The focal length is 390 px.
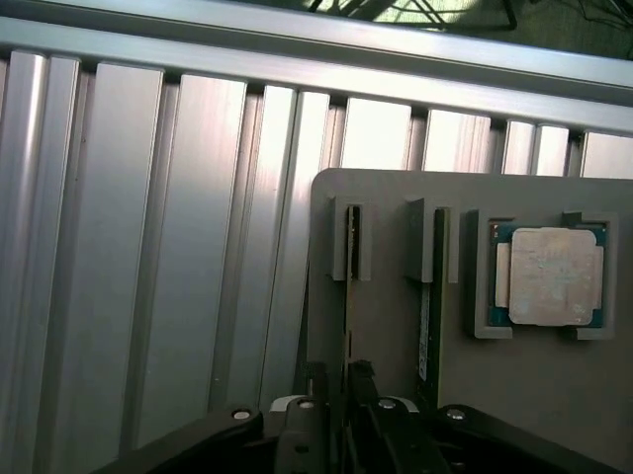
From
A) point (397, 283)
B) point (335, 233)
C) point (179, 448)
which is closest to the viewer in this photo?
point (179, 448)

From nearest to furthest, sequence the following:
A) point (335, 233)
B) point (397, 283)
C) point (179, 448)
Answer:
1. point (179, 448)
2. point (335, 233)
3. point (397, 283)

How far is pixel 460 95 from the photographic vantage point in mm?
191

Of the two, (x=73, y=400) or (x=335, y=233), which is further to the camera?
(x=73, y=400)

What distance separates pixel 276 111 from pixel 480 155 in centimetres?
10.2

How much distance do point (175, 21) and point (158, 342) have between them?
154 mm

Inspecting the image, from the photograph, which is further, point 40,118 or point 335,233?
point 40,118

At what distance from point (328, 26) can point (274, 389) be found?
7.02 inches

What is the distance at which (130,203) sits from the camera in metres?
0.184

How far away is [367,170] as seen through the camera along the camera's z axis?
18.3cm

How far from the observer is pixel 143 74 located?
185mm

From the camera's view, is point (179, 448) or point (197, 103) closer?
point (179, 448)

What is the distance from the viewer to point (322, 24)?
0.189 metres

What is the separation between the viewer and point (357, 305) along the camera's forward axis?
181 millimetres

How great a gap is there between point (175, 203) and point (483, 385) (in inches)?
6.70

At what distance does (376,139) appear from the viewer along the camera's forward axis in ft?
0.619

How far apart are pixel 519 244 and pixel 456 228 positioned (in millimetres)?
34

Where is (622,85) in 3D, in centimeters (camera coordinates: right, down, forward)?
(15.6, -8.0, 19.6)

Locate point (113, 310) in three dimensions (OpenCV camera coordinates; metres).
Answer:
(-0.096, 0.033, 0.184)

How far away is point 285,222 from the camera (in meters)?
0.187

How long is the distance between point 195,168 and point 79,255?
0.069 metres

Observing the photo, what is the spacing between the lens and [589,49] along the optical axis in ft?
3.491

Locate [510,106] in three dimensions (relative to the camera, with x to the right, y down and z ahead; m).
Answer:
(0.097, -0.068, 0.192)
